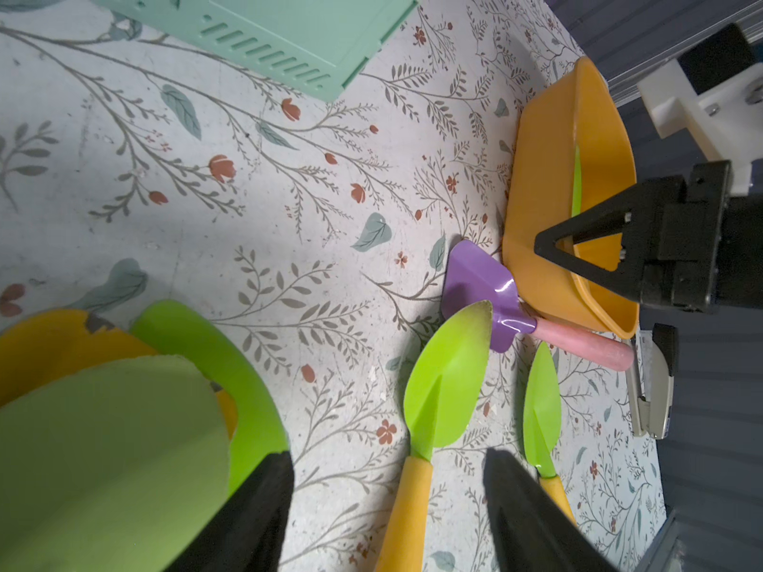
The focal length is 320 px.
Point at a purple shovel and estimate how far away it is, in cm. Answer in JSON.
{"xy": [478, 279], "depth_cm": 24.4}
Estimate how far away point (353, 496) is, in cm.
17.1
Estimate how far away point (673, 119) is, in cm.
19.9
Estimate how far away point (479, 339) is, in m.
0.219
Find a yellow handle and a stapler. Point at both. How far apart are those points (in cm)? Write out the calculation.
Yellow handle: pixel (405, 535), depth: about 16.6 cm
Stapler: pixel (653, 344), depth: about 44.1 cm
Offset across the image: about 36.3 cm
Depth offset = 44.1 - 16.6 = 27.5 cm
Total distance = sqrt(offset across the image^2 + depth offset^2) = sqrt(36.3^2 + 27.5^2) = 45.5 cm
